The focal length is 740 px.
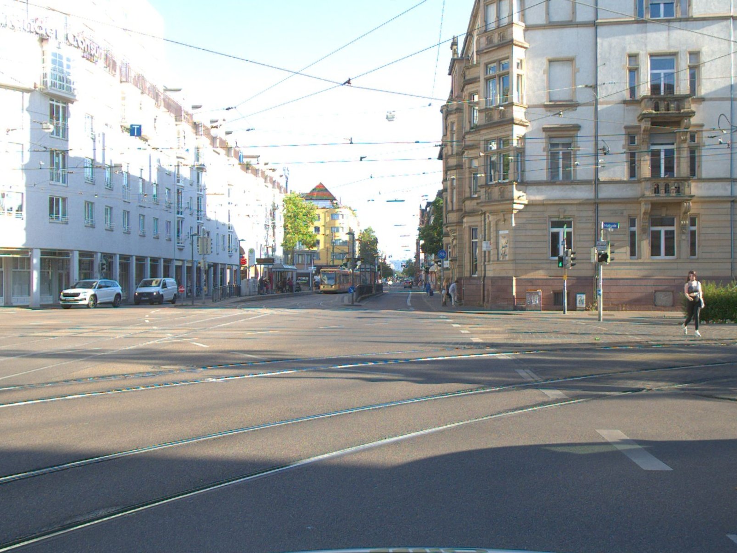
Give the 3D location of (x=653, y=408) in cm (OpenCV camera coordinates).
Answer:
(339, 149, 874)

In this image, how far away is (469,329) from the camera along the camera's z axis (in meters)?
22.5

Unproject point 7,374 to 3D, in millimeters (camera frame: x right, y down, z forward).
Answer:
(-5986, 1553, 12532)

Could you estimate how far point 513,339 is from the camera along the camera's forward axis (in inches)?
736

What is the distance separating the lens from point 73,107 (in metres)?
47.9

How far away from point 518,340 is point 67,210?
37192 millimetres

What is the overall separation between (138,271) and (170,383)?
5949 cm

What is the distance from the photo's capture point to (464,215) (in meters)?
46.5

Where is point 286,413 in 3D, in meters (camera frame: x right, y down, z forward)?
(-0.93, 1.49, 8.53)

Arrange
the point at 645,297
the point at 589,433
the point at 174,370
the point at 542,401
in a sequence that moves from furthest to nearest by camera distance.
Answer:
1. the point at 645,297
2. the point at 174,370
3. the point at 542,401
4. the point at 589,433

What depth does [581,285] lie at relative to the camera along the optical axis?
125 ft

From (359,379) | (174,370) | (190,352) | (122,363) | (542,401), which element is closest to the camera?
(542,401)

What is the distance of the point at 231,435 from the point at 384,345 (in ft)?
31.3

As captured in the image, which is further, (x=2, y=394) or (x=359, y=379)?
(x=359, y=379)

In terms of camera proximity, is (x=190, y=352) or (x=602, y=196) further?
(x=602, y=196)

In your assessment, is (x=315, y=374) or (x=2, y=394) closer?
(x=2, y=394)

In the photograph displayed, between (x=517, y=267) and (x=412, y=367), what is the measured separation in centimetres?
2717

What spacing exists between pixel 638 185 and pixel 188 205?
1842 inches

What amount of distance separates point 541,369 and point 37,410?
299 inches

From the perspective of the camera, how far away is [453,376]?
11718mm

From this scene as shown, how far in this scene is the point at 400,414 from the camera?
27.6 feet

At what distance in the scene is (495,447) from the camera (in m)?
6.80

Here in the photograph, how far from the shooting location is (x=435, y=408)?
8.77 meters
